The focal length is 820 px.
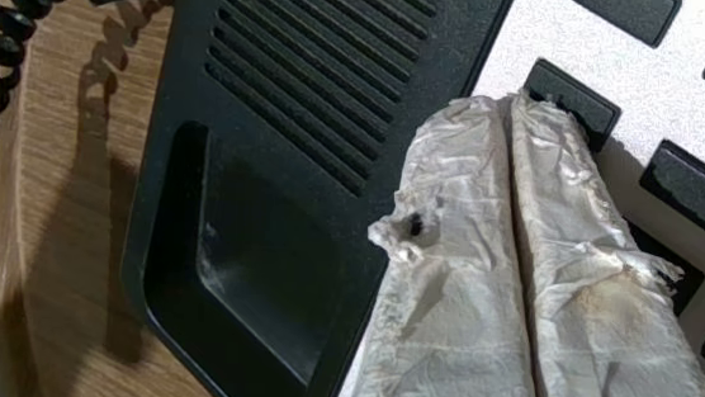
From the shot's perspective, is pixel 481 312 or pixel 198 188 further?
pixel 198 188

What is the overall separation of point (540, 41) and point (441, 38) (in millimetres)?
18

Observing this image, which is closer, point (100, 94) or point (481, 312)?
point (481, 312)

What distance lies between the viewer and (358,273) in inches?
6.04

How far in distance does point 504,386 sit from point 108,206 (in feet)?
0.642

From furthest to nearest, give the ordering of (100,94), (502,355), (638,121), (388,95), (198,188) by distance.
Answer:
(100,94), (198,188), (388,95), (638,121), (502,355)

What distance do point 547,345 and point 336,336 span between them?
0.276 ft

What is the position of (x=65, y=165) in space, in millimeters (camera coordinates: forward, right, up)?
(265, -89, 10)

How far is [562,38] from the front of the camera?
114 millimetres

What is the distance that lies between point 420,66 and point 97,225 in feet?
0.515

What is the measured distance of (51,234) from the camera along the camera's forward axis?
0.908 ft

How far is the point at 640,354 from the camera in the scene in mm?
81

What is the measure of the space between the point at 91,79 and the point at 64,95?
0.015 m

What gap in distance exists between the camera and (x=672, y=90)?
0.342 feet

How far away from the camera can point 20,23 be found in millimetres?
228

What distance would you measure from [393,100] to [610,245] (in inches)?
2.20

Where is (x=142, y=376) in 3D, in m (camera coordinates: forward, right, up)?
(0.257, -0.063, -0.054)

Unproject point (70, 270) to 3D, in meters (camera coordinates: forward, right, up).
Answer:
(0.273, -0.090, -0.023)

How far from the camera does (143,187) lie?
0.187 metres

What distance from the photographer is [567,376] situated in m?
0.080

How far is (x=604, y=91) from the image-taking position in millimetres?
111

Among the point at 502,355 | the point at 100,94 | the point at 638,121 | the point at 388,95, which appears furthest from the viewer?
the point at 100,94

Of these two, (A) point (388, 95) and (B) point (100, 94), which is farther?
(B) point (100, 94)
